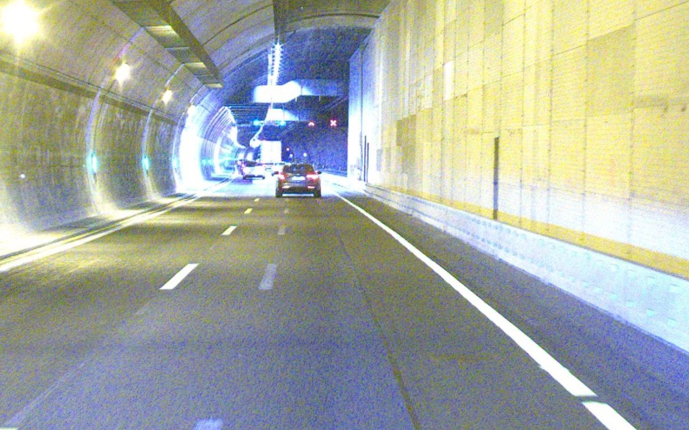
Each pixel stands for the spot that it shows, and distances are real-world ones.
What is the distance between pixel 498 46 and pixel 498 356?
29594 mm

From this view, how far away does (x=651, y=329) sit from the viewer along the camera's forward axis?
704 inches

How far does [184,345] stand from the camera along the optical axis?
16420 millimetres

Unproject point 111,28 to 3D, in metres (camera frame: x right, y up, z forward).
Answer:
(-5.22, 4.16, 45.80)

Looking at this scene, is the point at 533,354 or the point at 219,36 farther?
the point at 219,36

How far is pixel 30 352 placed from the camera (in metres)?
15.7

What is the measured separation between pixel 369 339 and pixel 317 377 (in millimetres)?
2958

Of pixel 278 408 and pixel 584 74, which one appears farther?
pixel 584 74

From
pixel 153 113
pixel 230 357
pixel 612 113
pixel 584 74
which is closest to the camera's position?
pixel 230 357

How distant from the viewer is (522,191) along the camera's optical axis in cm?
3854

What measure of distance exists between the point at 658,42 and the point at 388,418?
39.6 feet

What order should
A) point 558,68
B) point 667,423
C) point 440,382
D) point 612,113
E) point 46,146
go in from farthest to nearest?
1. point 46,146
2. point 558,68
3. point 612,113
4. point 440,382
5. point 667,423

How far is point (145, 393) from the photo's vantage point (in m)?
13.0

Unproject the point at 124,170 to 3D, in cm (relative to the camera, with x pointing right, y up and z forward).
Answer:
(-629, 127, 5846)

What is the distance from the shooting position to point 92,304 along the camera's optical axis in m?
20.9

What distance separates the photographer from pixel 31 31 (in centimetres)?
3570

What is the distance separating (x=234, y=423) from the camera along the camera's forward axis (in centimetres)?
1160

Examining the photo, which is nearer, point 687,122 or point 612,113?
point 687,122

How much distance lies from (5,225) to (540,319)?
17.7 meters

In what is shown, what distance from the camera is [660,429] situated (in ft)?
37.3

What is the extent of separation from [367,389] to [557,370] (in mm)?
1810

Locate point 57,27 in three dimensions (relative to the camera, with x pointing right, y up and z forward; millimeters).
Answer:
(-5445, 3534, 38792)

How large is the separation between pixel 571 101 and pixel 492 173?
13973 millimetres
